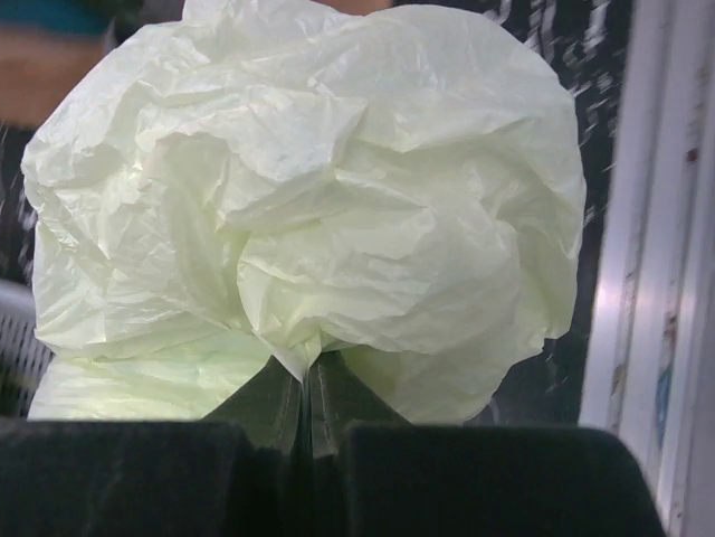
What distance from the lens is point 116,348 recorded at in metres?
0.126

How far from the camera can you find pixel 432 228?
0.331ft

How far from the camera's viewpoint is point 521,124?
10.9cm

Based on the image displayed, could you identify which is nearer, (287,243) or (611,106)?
(287,243)

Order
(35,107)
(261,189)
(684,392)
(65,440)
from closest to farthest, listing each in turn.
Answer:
(65,440), (261,189), (684,392), (35,107)

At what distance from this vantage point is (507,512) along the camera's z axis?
0.101 feet

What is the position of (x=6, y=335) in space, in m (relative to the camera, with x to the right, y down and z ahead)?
(-0.356, 0.067, 0.456)

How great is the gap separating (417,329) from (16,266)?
0.512 m

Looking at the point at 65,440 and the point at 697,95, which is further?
the point at 697,95

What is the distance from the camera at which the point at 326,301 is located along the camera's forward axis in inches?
4.01

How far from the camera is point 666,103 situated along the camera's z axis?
15.74 inches

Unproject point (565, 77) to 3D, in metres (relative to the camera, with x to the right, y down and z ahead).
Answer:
(0.163, -0.150, 0.396)

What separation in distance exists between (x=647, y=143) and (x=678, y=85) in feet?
0.175

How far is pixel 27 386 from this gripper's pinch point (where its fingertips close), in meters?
0.436

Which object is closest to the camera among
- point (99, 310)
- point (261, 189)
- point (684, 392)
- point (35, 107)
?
point (261, 189)

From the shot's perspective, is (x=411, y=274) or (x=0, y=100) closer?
(x=411, y=274)

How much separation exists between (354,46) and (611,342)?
0.348 meters

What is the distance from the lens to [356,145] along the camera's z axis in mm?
99

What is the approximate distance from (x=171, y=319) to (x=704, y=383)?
40.8cm

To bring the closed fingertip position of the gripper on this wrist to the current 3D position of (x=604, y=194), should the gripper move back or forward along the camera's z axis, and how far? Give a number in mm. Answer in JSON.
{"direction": "forward", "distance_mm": 235}

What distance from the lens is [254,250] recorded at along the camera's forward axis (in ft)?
0.346

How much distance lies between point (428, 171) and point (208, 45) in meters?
0.061

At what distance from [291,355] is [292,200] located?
0.115 feet

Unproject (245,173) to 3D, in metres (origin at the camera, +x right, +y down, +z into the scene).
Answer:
(-0.023, -0.019, 0.097)

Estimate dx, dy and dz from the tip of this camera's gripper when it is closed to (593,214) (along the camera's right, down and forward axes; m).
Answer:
(0.193, -0.062, 0.235)

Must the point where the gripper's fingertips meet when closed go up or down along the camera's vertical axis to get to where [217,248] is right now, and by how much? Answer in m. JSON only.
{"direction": "up", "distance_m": 0.025}

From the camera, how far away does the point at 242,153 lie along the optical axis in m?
0.097
